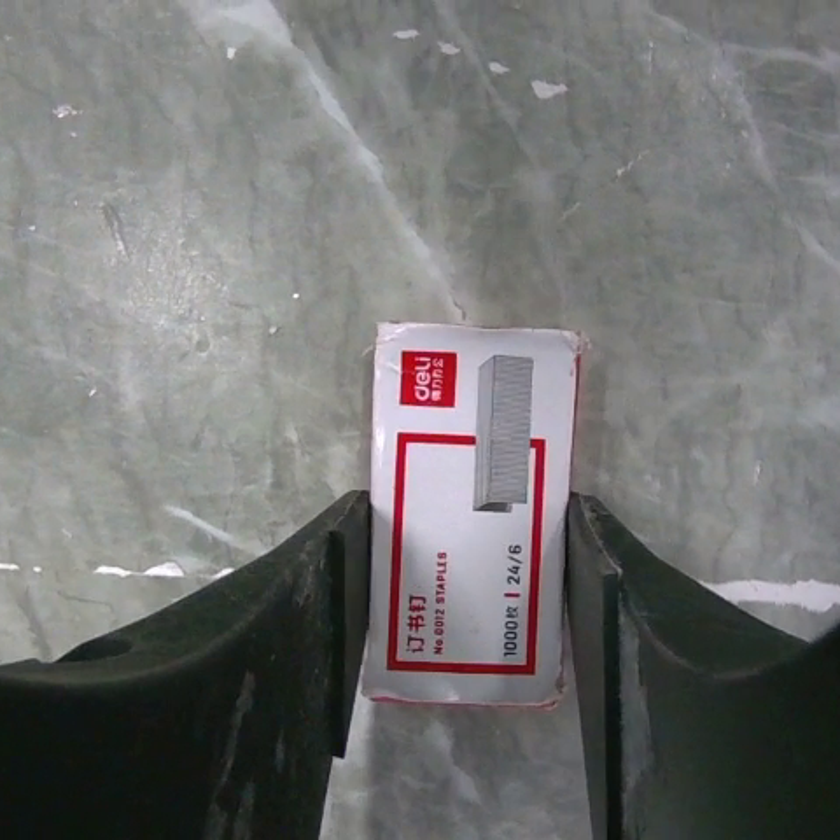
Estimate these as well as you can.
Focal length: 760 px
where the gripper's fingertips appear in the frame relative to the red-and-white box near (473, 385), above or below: below
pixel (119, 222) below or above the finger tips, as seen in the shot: above
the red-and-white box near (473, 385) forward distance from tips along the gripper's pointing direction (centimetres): 1.2
